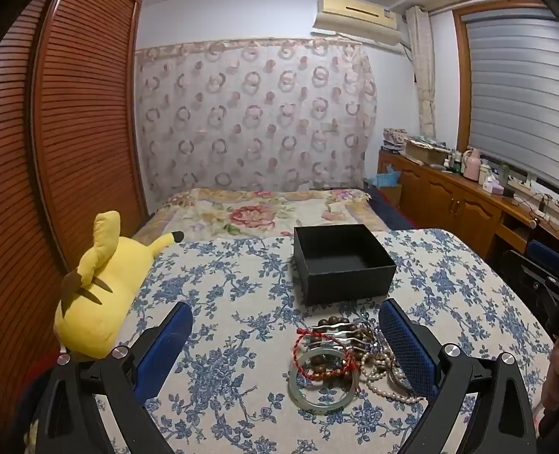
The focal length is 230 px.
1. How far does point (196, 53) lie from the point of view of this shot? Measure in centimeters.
Roughly 159.8 cm.
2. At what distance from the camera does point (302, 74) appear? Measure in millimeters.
Roughly 1821 mm.
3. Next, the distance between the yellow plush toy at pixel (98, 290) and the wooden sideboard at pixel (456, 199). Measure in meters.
Roughly 1.881 m.
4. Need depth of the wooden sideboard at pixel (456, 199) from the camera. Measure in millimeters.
Roughly 1243 mm.
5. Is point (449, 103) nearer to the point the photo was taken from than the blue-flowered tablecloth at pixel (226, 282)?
No.
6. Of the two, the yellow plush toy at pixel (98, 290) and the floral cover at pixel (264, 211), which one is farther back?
The floral cover.
